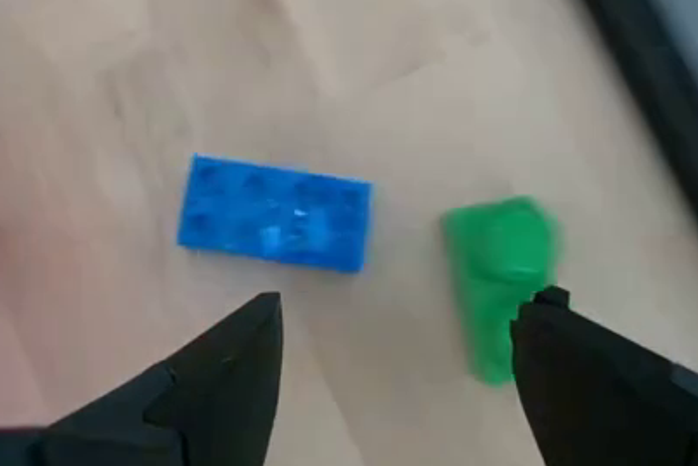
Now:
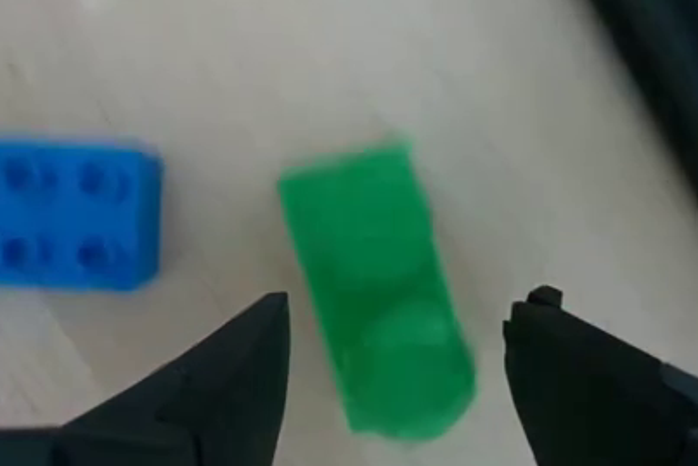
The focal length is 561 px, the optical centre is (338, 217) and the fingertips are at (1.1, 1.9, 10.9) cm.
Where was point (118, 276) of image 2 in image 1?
[355, 260]
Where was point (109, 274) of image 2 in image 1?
[351, 258]
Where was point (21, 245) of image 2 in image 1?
[296, 235]
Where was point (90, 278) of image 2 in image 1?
[338, 259]
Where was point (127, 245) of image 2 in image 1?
[358, 241]
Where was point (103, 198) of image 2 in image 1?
[353, 210]
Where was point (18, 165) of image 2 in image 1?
[303, 184]
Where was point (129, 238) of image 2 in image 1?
[360, 237]
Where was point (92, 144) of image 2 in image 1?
[342, 177]
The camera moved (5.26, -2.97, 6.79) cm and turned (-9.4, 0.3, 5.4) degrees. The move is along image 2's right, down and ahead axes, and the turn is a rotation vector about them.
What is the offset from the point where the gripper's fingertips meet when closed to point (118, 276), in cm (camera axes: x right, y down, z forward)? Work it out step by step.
In image 1: (355, 260)
Lens distortion: small
Corrected for the turn = (355, 260) rotated by (9.4, -0.3, -5.4) degrees = (352, 166)
Disparity in x = 352 - 118 = 234 px
Pixels from centre = 352 - 338 = 14 px
Depth = (focal length · move right - pixels from centre · move ahead) / disparity = (561 · 5.26 - 14 · 6.79) / 234 = (2950.86 - 95.06) / 234 = 2855.8 / 234 = 12.2 cm
Right of the camera = (x - centre x) · depth / focal length = (118 - 338) · 12.2 / 561 = -4.8 cm
Down from the camera = (y - centre y) · depth / focal length = (276 - 217) · 12.2 / 561 = 1.3 cm
Offset = (right, down, depth) - fingertips = (-4.8, 1.3, 12.2) - (1.1, 1.9, 10.9) = (-5.9, -0.6, 1.3) cm
Would the fingertips close on that exact spot? no
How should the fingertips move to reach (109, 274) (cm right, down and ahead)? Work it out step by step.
In image 1: (351, 258)
Lens distortion: small
Corrected for the turn = (351, 258) rotated by (9.4, -0.3, -5.4) degrees = (348, 165)
Disparity in x = 348 - 109 = 239 px
Pixels from centre = 348 - 338 = 10 px
Depth = (focal length · move right - pixels from centre · move ahead) / disparity = (561 · 5.26 - 10 · 6.79) / 239 = (2950.86 - 67.9) / 239 = 2882.96 / 239 = 12.1 cm
Right of the camera = (x - centre x) · depth / focal length = (109 - 338) · 12.1 / 561 = -4.9 cm
Down from the camera = (y - centre y) · depth / focal length = (274 - 217) · 12.1 / 561 = 1.2 cm
Offset = (right, down, depth) - fingertips = (-4.9, 1.2, 12.1) - (1.1, 1.9, 10.9) = (-6.0, -0.7, 1.2) cm
Would the fingertips close on that exact spot? no
